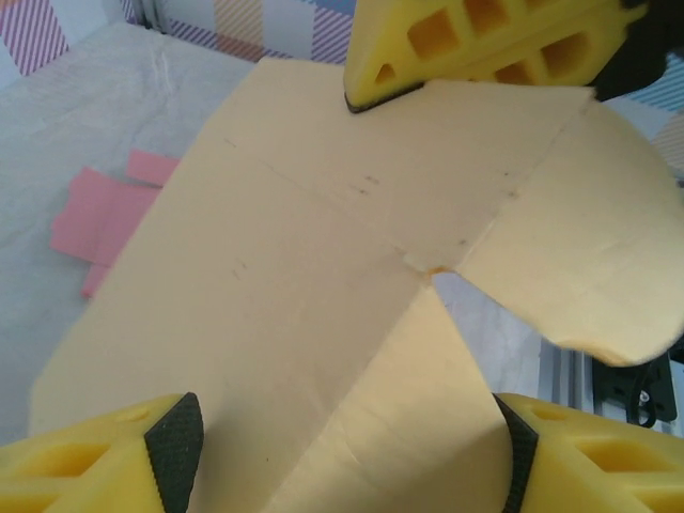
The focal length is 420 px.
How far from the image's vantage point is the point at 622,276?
6.8cm

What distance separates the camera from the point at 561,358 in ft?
1.33

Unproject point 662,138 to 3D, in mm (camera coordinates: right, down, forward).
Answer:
(464, -170, 590)

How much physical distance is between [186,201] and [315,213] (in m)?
0.07

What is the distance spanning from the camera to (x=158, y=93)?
0.57m

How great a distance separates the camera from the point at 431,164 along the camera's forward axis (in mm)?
85

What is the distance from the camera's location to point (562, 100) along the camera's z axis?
0.07m

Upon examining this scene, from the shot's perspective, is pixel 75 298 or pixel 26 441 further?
pixel 75 298

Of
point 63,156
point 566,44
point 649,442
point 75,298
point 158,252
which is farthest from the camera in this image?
point 63,156

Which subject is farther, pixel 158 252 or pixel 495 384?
pixel 495 384

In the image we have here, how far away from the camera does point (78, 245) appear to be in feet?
1.34

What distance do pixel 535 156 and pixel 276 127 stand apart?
84mm

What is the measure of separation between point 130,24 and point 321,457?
0.79 m

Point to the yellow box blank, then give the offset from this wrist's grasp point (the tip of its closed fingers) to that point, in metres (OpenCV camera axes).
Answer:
(321,246), offset (-0.004, -0.038, 0.000)

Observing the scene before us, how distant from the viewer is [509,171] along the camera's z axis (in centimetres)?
7.4

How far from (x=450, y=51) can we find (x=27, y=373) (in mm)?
389

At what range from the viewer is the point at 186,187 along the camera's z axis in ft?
0.51

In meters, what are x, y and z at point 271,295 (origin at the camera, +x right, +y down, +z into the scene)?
(-0.015, 0.009, 0.096)
